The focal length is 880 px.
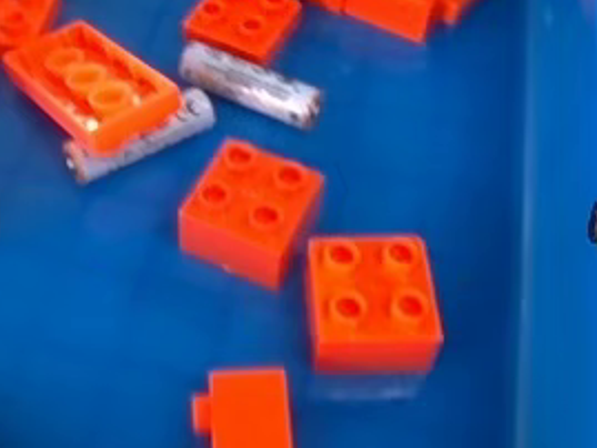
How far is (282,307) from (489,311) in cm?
5.5

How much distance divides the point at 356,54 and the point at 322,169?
5.0 cm

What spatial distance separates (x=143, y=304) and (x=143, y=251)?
0.056ft

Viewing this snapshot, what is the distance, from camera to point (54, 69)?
260 millimetres

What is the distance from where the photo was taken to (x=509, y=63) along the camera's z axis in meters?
0.29

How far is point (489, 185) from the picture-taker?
26.5cm

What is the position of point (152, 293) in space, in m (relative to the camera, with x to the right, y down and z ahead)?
(-0.040, 0.019, 0.236)

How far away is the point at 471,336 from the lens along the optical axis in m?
0.24

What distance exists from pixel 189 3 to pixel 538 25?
4.61 inches

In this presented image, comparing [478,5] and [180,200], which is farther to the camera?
[478,5]

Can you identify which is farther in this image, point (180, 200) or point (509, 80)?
point (509, 80)

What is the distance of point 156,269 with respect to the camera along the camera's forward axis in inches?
9.48

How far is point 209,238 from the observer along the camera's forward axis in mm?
237

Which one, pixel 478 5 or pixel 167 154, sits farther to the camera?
pixel 478 5

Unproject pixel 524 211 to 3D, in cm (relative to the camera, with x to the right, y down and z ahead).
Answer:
(6.4, -0.4, 25.7)

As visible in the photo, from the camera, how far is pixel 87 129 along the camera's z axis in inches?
9.40

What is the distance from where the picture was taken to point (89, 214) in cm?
25.0

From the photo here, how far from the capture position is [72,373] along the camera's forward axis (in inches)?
8.68

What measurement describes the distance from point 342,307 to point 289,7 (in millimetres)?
119

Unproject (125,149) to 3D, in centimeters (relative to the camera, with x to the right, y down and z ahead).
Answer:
(-5.1, -2.2, 25.3)

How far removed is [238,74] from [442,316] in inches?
3.77
